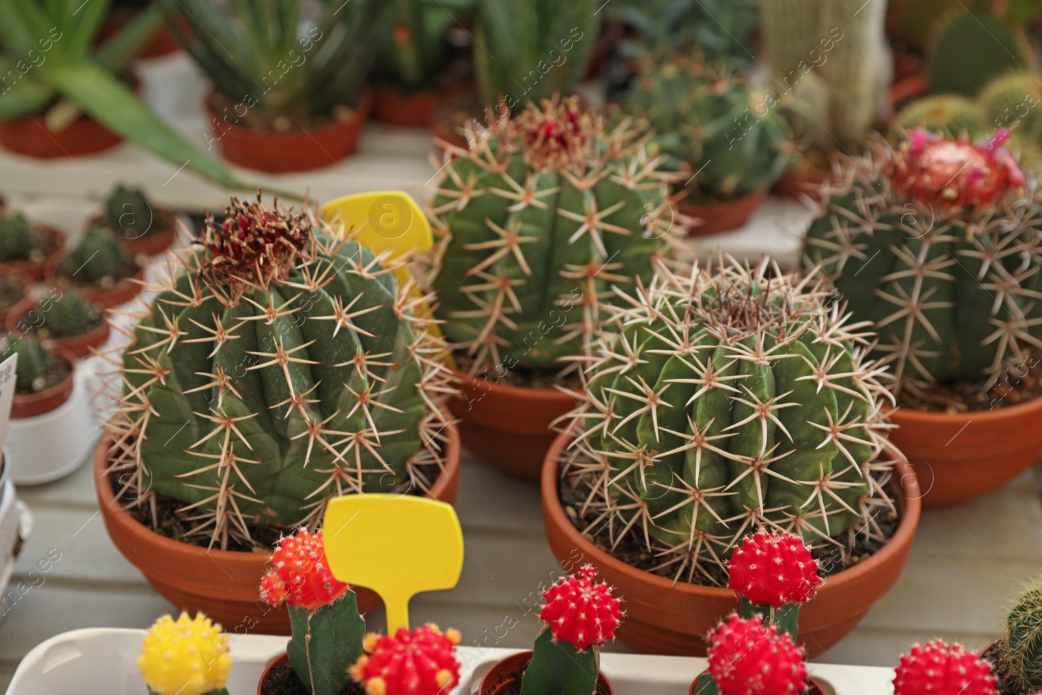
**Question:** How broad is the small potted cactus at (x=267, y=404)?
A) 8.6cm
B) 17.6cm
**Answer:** B) 17.6cm

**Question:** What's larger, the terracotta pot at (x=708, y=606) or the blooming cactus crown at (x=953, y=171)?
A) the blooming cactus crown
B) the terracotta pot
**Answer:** B) the terracotta pot

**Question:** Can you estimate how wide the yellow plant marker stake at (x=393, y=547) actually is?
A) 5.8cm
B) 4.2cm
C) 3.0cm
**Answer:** A) 5.8cm

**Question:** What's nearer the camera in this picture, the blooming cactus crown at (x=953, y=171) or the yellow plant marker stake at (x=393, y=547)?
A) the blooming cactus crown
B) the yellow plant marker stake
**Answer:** B) the yellow plant marker stake

